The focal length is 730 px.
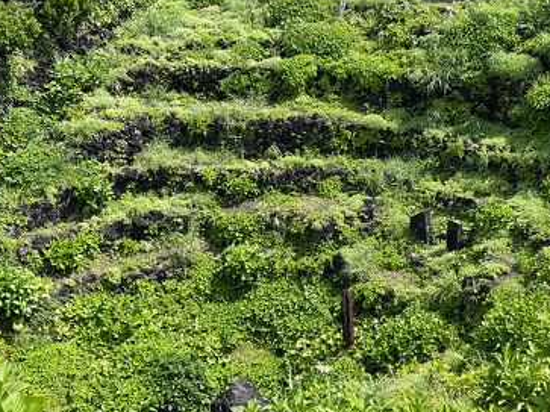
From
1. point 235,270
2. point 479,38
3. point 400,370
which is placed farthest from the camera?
point 479,38

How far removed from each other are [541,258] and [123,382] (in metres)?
5.28

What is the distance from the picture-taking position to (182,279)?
10.5 metres

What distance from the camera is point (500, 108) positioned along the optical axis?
37.6 feet

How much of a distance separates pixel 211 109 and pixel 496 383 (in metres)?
8.27

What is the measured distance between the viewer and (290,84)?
42.3 feet

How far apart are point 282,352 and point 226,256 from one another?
1.69 metres

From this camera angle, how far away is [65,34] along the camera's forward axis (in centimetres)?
1431

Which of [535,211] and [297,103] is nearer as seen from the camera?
[535,211]

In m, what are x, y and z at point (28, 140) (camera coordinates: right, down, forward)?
(-4.06, -1.10, 12.53)

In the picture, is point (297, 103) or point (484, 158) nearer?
point (484, 158)

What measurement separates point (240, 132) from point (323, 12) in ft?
11.8

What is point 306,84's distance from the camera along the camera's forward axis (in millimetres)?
12984

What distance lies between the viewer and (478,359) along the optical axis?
7700 mm

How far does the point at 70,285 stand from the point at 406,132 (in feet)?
18.4

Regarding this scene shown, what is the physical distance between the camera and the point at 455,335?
8.60m

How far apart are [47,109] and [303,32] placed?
478 centimetres

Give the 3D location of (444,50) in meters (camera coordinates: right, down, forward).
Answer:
(2.95, -2.70, 12.39)

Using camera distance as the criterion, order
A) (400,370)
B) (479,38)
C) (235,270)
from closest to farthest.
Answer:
(400,370) → (235,270) → (479,38)

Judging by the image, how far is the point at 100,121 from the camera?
12520 mm

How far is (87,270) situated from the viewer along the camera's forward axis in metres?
10.7

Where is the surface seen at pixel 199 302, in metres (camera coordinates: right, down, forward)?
(-1.02, 1.32, 10.22)

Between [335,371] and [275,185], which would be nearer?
[335,371]
